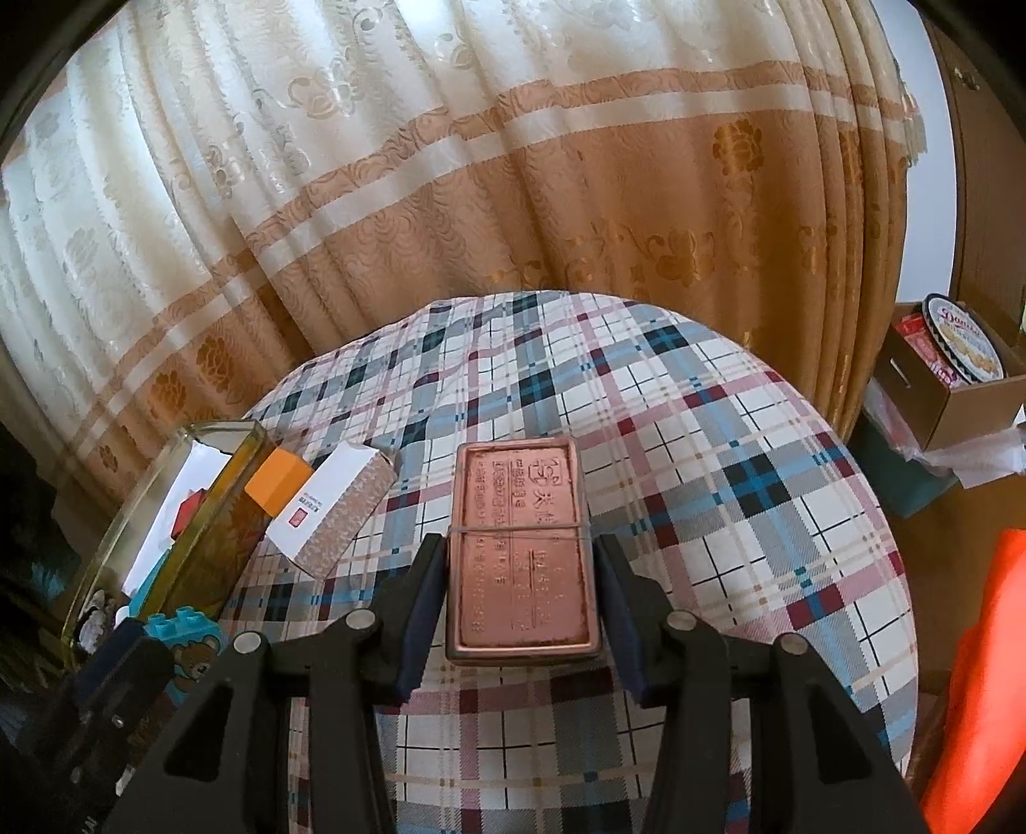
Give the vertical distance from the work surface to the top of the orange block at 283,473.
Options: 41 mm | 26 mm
41 mm
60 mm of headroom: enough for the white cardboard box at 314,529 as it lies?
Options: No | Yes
Yes
